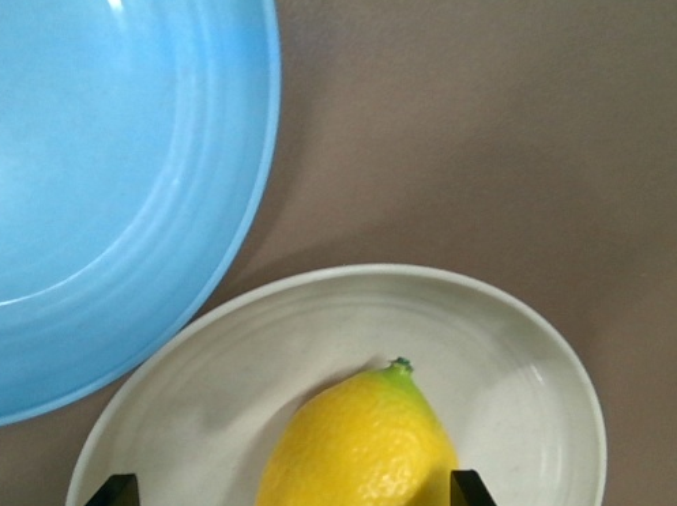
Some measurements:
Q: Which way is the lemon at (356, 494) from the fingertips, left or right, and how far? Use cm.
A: It comes to 1.7 centimeters right.
